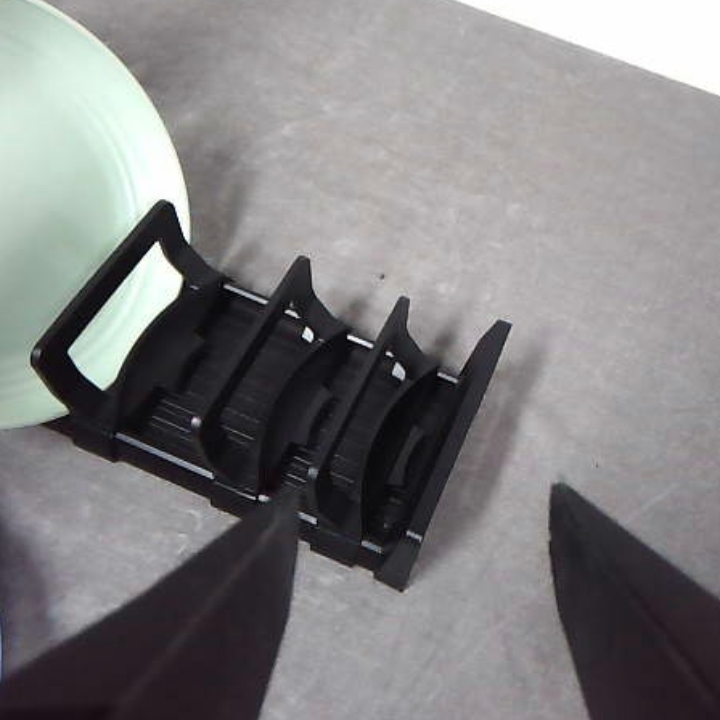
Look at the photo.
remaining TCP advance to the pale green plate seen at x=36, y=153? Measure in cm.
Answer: 26.9 cm forward.
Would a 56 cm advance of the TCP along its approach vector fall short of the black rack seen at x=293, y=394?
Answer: no
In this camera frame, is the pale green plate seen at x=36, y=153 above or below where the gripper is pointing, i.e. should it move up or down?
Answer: Shift up.
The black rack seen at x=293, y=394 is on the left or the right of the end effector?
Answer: Pretty sure it's left.
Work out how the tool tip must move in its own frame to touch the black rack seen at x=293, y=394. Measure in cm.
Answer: You'd move 6.8 cm left, 9.2 cm down and 23.6 cm forward.
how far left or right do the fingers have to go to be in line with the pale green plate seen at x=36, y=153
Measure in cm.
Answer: Roughly 19.3 cm left.
